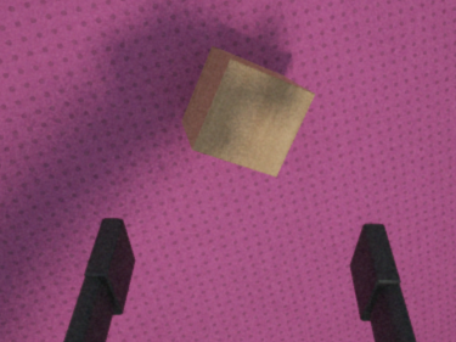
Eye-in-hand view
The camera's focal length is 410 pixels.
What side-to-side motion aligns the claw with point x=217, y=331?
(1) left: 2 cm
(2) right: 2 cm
1
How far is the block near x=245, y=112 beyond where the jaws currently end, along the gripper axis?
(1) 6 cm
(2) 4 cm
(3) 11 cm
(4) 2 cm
3
